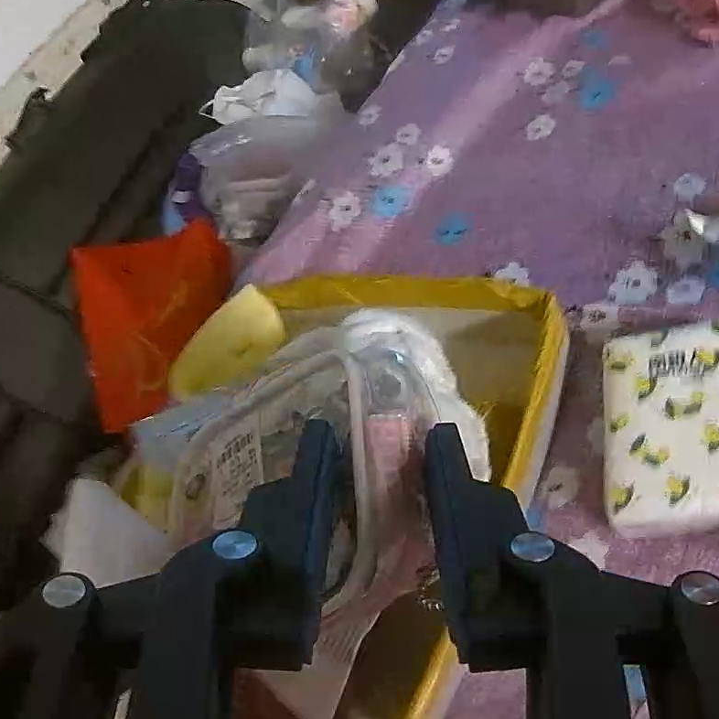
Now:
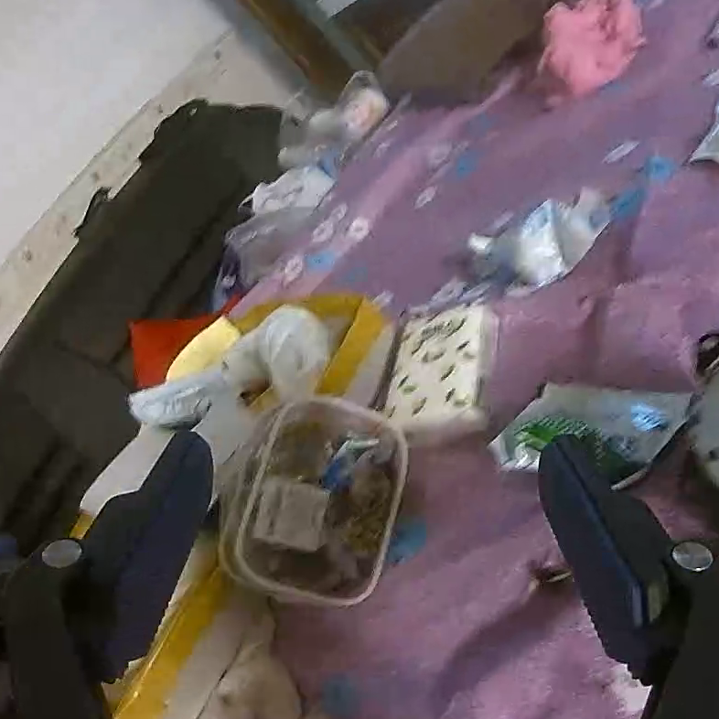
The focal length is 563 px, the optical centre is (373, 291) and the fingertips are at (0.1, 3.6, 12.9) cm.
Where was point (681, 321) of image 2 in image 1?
out of view
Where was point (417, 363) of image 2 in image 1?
[656, 415]
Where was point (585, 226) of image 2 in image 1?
out of view
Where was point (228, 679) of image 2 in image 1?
out of view
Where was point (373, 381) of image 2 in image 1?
[551, 422]
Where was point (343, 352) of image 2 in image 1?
[542, 389]
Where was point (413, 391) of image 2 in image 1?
[662, 462]
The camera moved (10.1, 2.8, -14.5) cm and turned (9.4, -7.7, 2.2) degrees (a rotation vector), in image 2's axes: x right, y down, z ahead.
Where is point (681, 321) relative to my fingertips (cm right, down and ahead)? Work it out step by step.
Match in image 1: out of view, so can't triangulate
Depth ≈ 22.6 cm
Right of the camera ≈ 13.9 cm
Down from the camera ≈ 1.4 cm
From the fingertips = (right, down, depth) - fingertips = (13.9, 1.4, 22.6) - (0.1, 3.6, 12.9) = (13.8, -2.2, 9.7) cm
Between the fingers? no
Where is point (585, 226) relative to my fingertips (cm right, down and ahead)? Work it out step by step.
Match in image 1: out of view, so can't triangulate
Depth ≈ 28.5 cm
Right of the camera ≈ 11.4 cm
Down from the camera ≈ -3.5 cm
From the fingertips = (right, down, depth) - fingertips = (11.4, -3.5, 28.5) - (0.1, 3.6, 12.9) = (11.3, -7.1, 15.6) cm
Between the fingers? no
